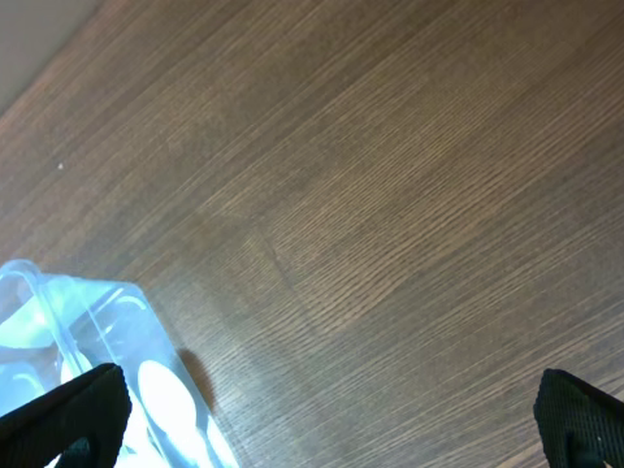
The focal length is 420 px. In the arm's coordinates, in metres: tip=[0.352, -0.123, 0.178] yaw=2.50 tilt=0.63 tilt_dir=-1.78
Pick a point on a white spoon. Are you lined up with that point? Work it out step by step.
White spoon: at (163, 391)
Going straight down, the gripper lands at: (418, 325)
Error right in the image ≈ -0.186 m
Error up in the image ≈ -0.054 m
Image right, in the arm's axes = (cos(yaw), sin(yaw)) = (cos(2.50), sin(2.50)) = (-0.801, 0.598)
Image up, in the arm's axes = (-sin(yaw), cos(yaw)) = (-0.598, -0.801)
Move = error right · image right + error up · image up = -0.186 · (-0.801, 0.598) + (-0.054) · (-0.598, -0.801) = (0.181, -0.068) m
Target = tip + move = (0.352, -0.123) + (0.181, -0.068) = (0.533, -0.191) m
Length of the move = √(0.181² + (-0.068)²) = 0.193 m
Lined up (within 0.02 m)? 0.193 ≥ 0.02, so no
